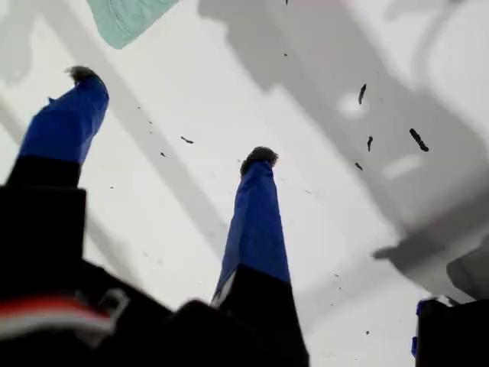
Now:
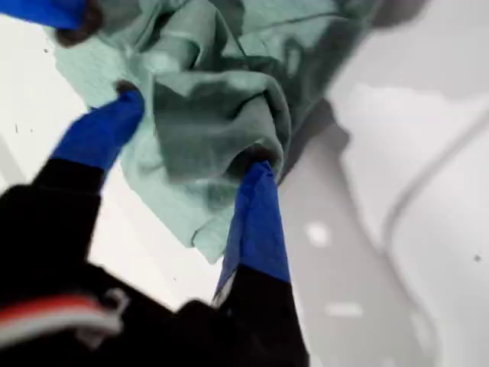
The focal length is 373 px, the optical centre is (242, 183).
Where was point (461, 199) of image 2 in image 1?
out of view
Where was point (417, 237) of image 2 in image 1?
out of view
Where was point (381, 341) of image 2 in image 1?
out of view
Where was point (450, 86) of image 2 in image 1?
out of view
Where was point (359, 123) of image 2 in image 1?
out of view
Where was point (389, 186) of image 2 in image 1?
out of view
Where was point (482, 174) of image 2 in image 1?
out of view
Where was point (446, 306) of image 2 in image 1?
out of view
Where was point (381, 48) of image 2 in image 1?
out of view
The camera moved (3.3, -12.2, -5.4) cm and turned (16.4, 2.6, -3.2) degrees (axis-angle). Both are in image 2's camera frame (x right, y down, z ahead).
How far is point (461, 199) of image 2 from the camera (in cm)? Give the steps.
Match in image 1: out of view, so can't triangulate
Depth ≈ 18.2 cm
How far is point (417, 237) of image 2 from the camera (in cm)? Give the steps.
Match in image 1: out of view, so can't triangulate
Depth ≈ 19.5 cm
